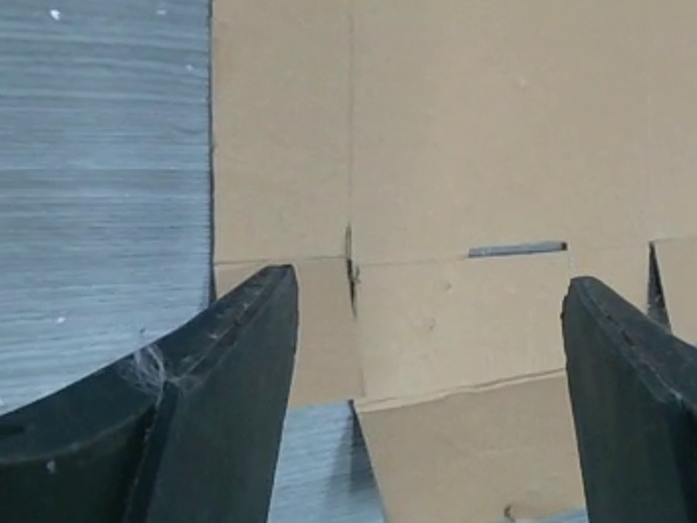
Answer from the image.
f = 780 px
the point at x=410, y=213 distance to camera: 34.5 cm.
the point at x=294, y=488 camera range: 33.6 cm.
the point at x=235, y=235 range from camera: 31.2 cm.
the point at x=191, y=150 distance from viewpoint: 30.2 cm.
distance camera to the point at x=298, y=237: 32.4 cm.
